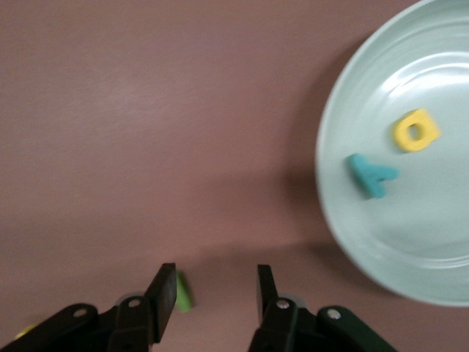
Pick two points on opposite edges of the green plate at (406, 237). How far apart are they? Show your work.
Physical span ≈ 17.0 cm
Edges: (392, 18), (392, 290)
Apparent span = 290 - 18 = 272 px
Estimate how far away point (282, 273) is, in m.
0.212
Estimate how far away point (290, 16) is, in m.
0.189
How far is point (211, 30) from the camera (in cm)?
19.1
